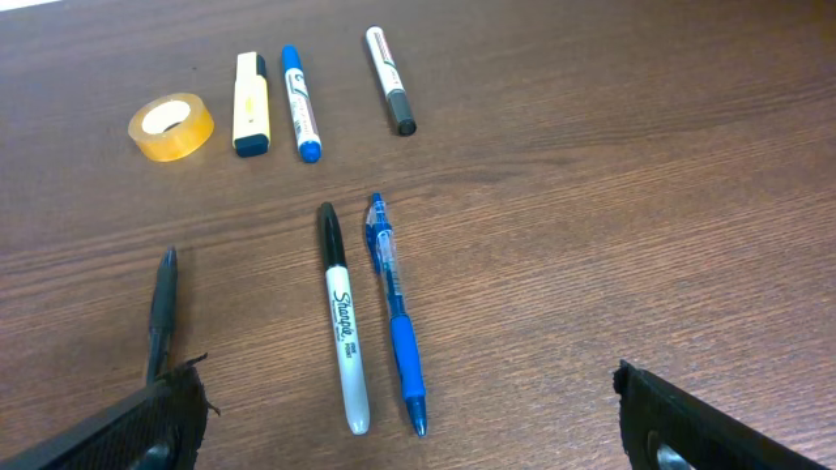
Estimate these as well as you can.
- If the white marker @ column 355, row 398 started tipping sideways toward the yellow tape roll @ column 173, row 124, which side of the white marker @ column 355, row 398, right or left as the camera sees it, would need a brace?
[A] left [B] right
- A
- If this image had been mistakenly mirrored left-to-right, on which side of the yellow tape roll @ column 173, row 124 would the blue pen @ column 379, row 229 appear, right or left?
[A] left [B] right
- A
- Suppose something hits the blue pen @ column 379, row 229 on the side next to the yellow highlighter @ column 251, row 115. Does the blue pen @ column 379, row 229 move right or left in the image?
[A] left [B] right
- B
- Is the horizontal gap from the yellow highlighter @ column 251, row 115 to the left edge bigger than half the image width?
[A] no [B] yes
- A
